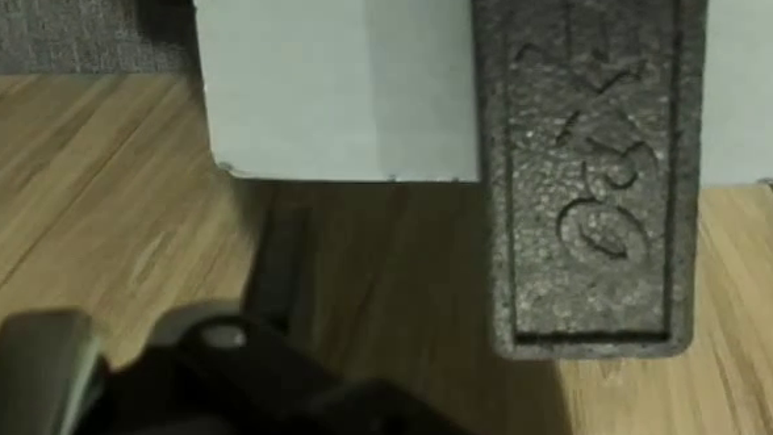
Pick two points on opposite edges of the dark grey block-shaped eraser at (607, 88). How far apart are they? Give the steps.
Physical size ≈ 5.0 cm
Edges: (474, 90), (702, 88)
Size in the image = √((702 − 474)² + (90 − 88)²) = 228 px
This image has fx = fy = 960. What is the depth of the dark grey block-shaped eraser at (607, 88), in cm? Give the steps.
Depth = focal length × physical size / size in the image = 960 × 5.0 / 228 = 21.1 cm
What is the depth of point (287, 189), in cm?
88.2
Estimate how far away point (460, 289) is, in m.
0.700
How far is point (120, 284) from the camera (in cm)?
74.0
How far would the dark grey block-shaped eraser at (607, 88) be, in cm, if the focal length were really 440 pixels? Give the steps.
Depth = focal length × physical size / size in the image = 440 × 5.0 / 228 = 9.6 cm
